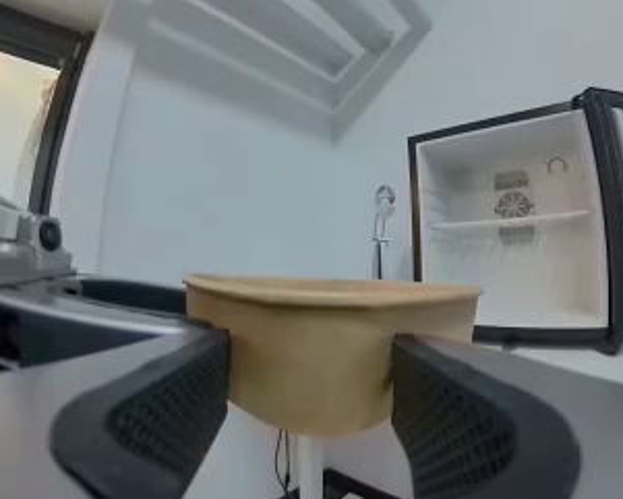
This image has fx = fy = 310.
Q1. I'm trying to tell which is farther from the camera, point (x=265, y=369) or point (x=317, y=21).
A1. point (x=317, y=21)

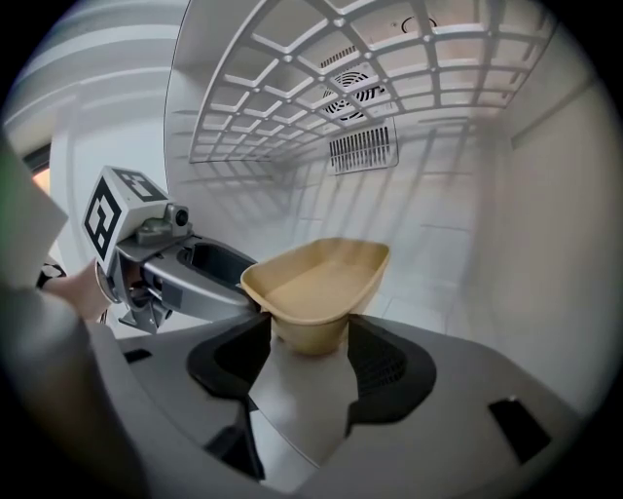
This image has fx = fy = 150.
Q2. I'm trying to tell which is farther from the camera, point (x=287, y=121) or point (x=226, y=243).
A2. point (x=226, y=243)

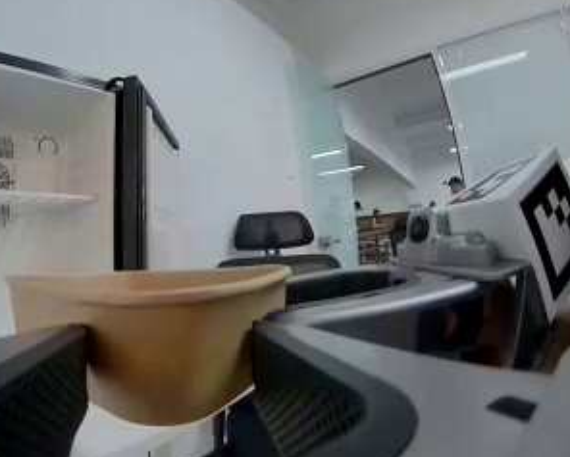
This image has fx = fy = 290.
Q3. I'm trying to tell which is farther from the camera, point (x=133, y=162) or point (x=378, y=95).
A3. point (x=378, y=95)

